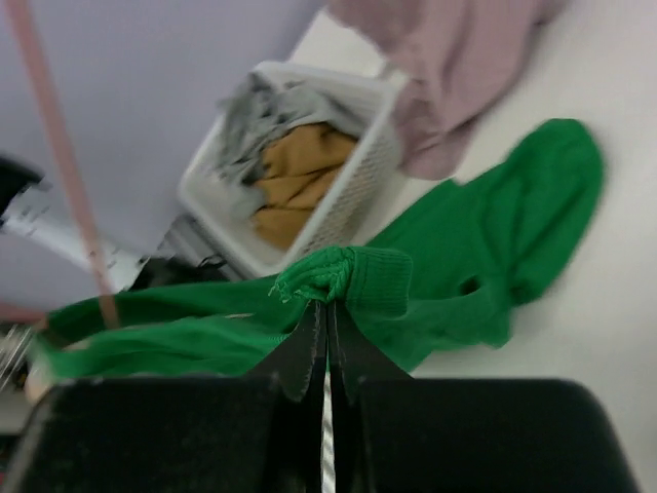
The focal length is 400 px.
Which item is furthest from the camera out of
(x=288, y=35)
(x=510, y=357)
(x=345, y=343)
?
(x=288, y=35)

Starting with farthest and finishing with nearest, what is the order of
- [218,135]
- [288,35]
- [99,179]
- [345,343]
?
[288,35] → [99,179] → [218,135] → [345,343]

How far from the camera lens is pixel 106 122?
712 millimetres

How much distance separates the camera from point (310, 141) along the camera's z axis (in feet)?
1.595

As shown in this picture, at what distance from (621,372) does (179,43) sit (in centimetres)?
80.9

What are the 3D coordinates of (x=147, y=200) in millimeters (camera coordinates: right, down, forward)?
(-378, -102, 816)

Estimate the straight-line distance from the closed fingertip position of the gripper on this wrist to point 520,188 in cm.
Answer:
30.2

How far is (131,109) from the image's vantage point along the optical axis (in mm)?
728

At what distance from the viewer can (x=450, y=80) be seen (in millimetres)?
508

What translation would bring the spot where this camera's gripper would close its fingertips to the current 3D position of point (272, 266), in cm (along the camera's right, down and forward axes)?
(-6.6, -0.2, 30.3)

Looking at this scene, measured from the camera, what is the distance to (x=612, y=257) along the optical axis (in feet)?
1.136

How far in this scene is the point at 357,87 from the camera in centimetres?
49.2

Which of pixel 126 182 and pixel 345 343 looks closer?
pixel 345 343

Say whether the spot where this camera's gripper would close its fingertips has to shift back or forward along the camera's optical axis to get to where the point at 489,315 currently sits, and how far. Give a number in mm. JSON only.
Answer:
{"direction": "forward", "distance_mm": 191}

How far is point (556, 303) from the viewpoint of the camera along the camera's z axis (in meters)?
0.360

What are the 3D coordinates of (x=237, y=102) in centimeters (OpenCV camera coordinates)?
(-12.5, -19.5, 52.5)

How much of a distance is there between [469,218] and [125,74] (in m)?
0.643

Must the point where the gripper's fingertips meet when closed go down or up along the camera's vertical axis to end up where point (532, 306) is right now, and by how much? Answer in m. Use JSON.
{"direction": "down", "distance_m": 0.032}

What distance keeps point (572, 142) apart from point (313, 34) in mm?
608

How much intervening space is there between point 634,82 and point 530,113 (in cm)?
9.5

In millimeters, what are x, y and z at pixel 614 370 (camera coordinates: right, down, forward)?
(225, 95, 317)

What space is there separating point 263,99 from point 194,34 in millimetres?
330

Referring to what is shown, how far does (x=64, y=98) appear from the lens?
2.166 feet

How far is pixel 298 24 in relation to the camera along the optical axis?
84.4 cm

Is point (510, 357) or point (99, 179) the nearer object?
point (510, 357)

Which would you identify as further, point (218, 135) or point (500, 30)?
point (218, 135)

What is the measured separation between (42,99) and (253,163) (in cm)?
40.4
